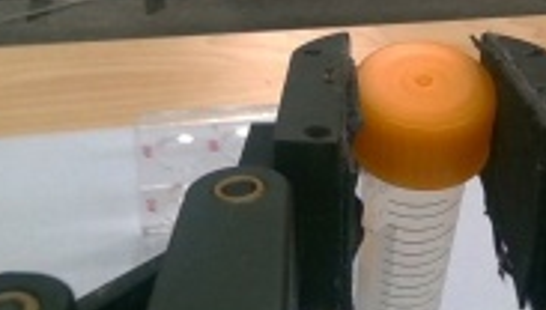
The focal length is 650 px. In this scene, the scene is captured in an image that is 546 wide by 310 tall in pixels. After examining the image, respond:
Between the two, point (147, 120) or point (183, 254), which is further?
point (147, 120)

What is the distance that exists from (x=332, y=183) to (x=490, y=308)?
0.238m

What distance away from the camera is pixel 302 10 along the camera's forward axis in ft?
5.146

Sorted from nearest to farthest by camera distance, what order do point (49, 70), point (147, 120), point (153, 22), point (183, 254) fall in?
1. point (183, 254)
2. point (147, 120)
3. point (49, 70)
4. point (153, 22)

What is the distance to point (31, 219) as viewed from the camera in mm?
309

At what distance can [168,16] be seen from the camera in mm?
1513

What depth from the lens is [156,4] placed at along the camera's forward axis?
5.059 ft

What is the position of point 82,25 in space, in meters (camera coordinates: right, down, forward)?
(-0.419, -0.291, 1.470)

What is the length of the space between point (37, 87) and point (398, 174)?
1.110ft

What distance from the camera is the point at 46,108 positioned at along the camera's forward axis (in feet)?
1.257

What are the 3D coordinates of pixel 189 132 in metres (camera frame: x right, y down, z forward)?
(-0.031, -0.009, 0.251)

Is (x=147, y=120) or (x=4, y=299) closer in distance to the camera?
(x=4, y=299)

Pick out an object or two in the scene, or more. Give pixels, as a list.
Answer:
- clear graduated tube (404,305)

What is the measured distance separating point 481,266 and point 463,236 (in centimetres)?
1.8

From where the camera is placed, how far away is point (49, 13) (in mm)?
1491

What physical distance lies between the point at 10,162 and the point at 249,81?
14.3cm

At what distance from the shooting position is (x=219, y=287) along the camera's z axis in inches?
2.32

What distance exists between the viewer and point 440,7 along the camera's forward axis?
5.309 feet
